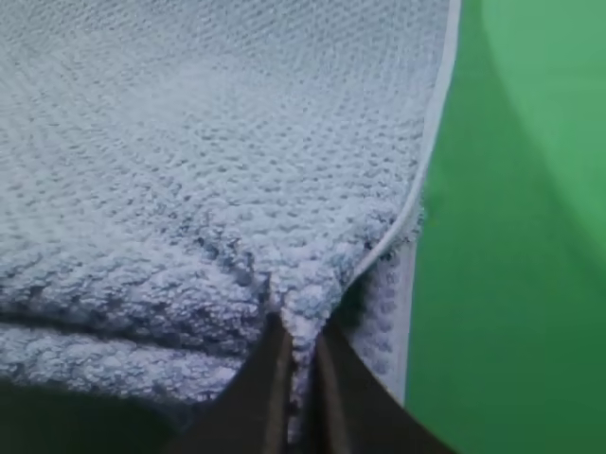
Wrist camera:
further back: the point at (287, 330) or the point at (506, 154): The point at (506, 154).
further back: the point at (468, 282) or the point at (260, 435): The point at (468, 282).
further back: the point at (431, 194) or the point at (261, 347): The point at (431, 194).
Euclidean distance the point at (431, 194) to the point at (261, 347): 206 millimetres.
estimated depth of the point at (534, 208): 267 millimetres.
